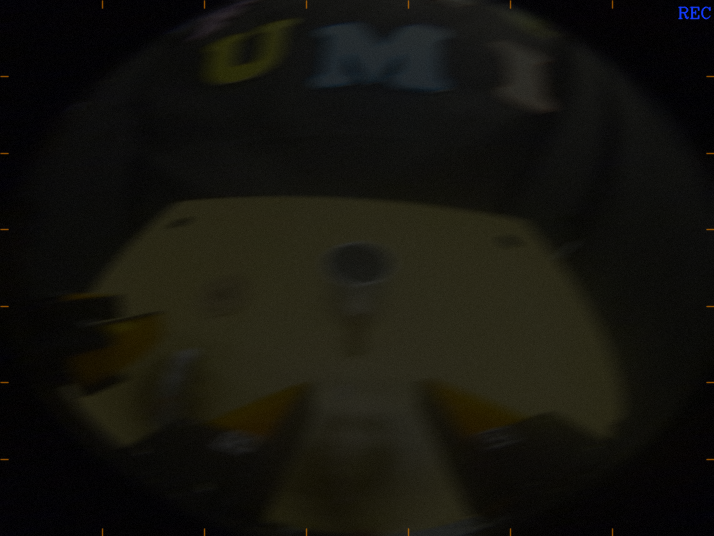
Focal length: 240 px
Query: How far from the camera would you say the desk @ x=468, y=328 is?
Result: 31 centimeters
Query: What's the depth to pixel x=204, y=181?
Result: 65 centimeters
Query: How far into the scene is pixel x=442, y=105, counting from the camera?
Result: 44 centimeters
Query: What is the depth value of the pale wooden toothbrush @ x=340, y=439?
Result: 20 centimeters
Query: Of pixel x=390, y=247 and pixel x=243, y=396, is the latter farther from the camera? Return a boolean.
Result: false
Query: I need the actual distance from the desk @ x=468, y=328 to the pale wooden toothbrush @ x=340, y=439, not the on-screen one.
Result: 25 centimeters
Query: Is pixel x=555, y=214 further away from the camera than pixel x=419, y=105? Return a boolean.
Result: true
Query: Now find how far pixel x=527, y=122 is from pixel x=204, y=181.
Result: 102 centimeters
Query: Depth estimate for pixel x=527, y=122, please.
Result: 40 centimeters
